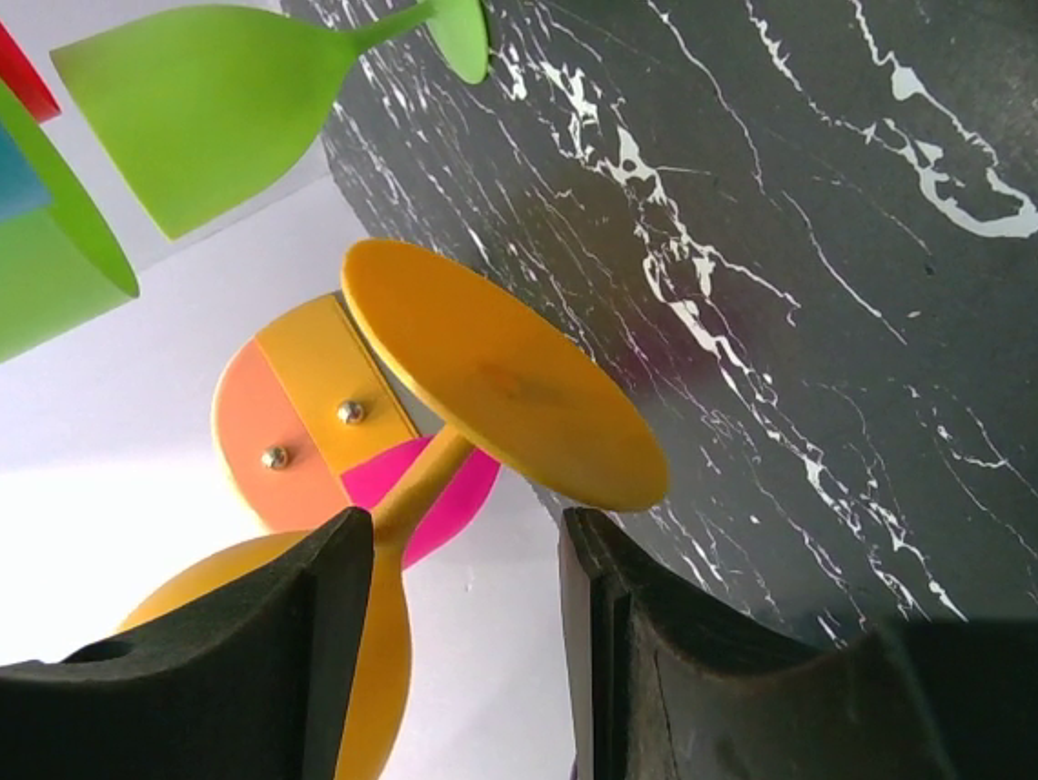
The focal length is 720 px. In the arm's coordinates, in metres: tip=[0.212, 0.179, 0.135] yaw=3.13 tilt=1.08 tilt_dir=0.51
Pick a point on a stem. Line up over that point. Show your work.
Stem: pixel (366, 37)
Spot straight below the gripper: (922, 237)
Offset right in the picture ~ -0.223 m
Offset up in the picture ~ -0.121 m (measured parallel to the ground, though from here the point appears above the landing spot)
Picture right, in the arm's axes = (cos(yaw), sin(yaw)) = (cos(3.13), sin(3.13)) = (-1.000, 0.012)
Picture up, in the arm's axes = (-sin(yaw), cos(yaw)) = (-0.012, -1.000)
Move = offset right * picture right + offset up * picture up = -0.223 * (-1.000, 0.012) + (-0.121) * (-0.012, -1.000) = (0.224, 0.118) m
New position = tip + move = (0.212, 0.179) + (0.224, 0.118) = (0.436, 0.297) m
Distance to move = sqrt(0.224**2 + 0.118**2) = 0.253 m
Lined up before the move (within 0.02 m)? 0.253 >= 0.02, so no
